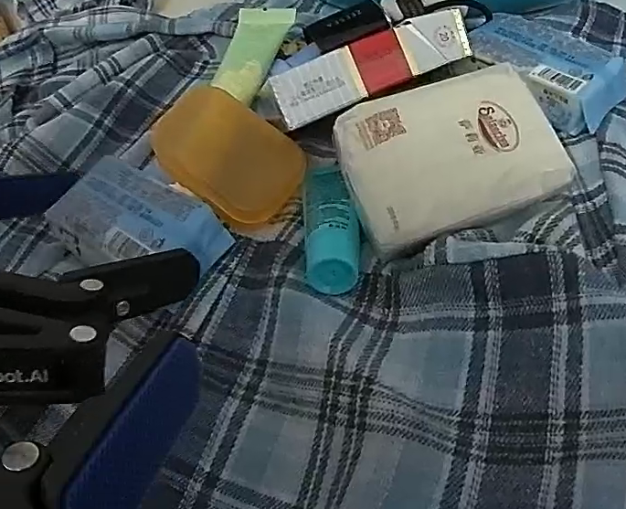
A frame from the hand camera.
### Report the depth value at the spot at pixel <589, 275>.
15.2 cm

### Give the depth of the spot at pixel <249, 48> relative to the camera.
27.2 cm

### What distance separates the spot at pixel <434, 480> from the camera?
14.0 cm

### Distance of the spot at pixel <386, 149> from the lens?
19.3 cm

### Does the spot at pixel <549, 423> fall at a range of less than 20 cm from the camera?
yes

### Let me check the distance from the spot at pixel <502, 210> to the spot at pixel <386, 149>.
4.6 cm

